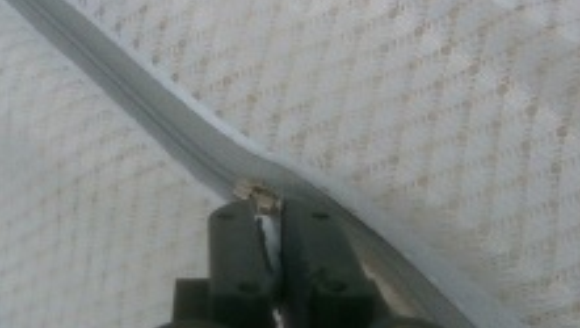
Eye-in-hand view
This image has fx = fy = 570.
Is the point at x=119, y=245 more remote from the camera than the point at x=562, y=14? (Y/N) Answer: Y.
what is distance of the point at x=45, y=101 to the camera
Give it in mm. Answer: 165 mm.
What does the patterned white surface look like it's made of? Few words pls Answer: Knitted or mesh fabric
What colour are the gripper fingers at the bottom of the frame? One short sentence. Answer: The gripper fingers are dark grey.
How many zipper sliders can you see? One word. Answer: One
Estimate the true distance between the zipper at x=93, y=64 and the point at x=45, y=101. Give it in mm. Answer: 18 mm.
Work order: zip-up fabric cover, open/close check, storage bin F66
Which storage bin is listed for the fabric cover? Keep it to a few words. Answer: Bin F66
Is the zipper at x=93, y=64 less than 70 mm from the camera? (Y/N) Answer: N.
